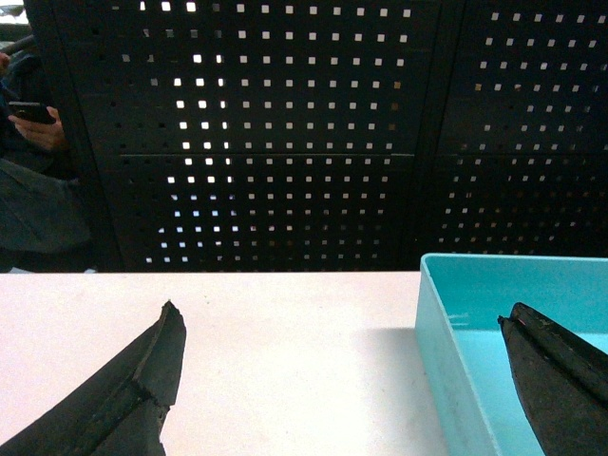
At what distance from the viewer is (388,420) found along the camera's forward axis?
34.9cm

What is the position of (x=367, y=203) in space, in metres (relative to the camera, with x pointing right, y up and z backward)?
(0.110, 0.068, -0.778)

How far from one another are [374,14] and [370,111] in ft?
0.496

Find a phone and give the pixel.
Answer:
(28, 114)

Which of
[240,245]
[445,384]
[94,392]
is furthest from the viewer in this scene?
[240,245]

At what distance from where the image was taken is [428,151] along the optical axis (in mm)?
733

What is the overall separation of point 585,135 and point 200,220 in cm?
77.5

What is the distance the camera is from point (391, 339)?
0.431m

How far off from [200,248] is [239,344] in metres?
0.415

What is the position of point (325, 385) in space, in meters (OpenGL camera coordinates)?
(0.013, -0.147, -0.381)

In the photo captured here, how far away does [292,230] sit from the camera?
0.794 meters

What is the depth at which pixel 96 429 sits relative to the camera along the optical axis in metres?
0.064

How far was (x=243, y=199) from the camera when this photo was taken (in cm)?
75.1

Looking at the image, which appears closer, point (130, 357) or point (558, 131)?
point (130, 357)

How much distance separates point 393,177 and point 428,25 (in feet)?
0.871

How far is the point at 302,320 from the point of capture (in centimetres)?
45.5

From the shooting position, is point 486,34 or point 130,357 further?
point 486,34

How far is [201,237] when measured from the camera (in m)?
0.786
